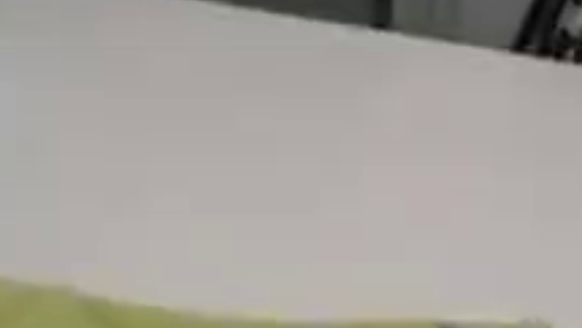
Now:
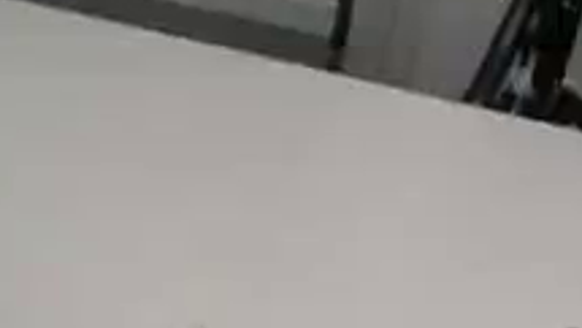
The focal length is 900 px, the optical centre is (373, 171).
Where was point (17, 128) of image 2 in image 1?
[55, 118]
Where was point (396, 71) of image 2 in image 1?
[443, 21]
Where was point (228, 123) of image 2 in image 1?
[277, 96]
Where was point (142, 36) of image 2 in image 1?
[180, 6]
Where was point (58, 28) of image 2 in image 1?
[92, 4]
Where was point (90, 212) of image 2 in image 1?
[137, 208]
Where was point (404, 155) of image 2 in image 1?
[467, 119]
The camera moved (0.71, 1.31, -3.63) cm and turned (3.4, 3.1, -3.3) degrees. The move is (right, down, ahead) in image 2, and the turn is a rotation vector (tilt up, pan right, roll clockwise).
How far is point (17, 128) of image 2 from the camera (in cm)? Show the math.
Match in image 1: (55, 118)
Lens distortion: small
Without the rotation = (55, 118) rotated by (-3.4, -3.1, 3.3) degrees = (2, 151)
Parallax in y = 151 − 128 = 23 px
Pixels from centre = 151 − 171 = -20 px
Depth = (focal length × move down − pixels from centre × move ahead) / parallax = (900 × 1.31 − (-20) × (-3.63)) / 23 = (1179 − 72.6) / 23 = 1106.4 / 23 = 48.1 cm
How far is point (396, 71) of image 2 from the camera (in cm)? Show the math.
Match in image 1: (443, 21)
Lens distortion: small
Without the rotation = (443, 21) rotated by (-3.4, -3.1, 3.3) degrees = (401, 79)
Parallax in y = 79 − 71 = 8 px, too small to triangulate
Depth ≈ 159.8 cm
